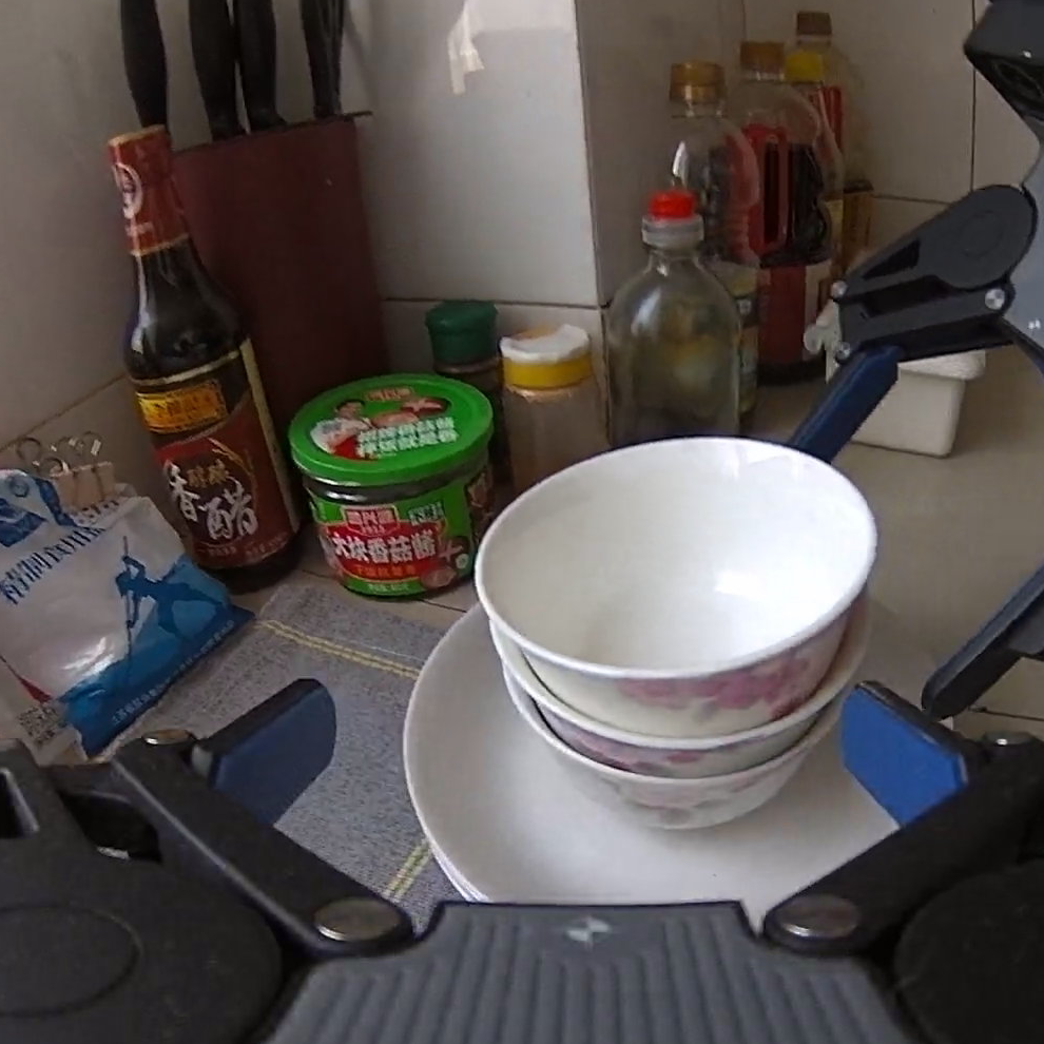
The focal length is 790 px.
**Which direction, right or left, would a robot push the green-lidded jar to get it to the salt bag located at (69, 594)?
1) left
2) right**
1) left

**Is the width of the green-lidded jar over 12 cm?
1) Yes
2) No**
2) No

